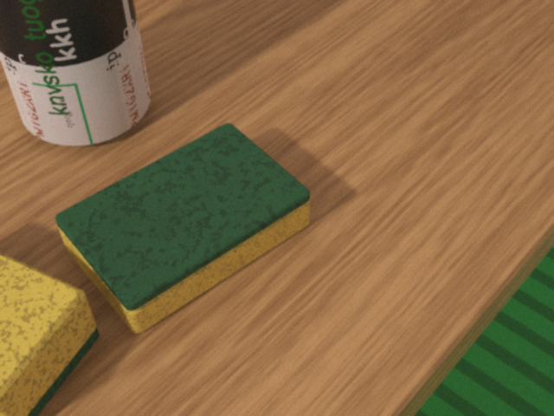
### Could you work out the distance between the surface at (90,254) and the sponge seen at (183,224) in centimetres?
4.3 cm

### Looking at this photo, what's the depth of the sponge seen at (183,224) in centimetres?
33.8 cm

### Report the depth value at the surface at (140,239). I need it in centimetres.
33.2 cm

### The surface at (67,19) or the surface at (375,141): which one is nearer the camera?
the surface at (67,19)

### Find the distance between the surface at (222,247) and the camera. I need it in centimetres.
32.9 cm

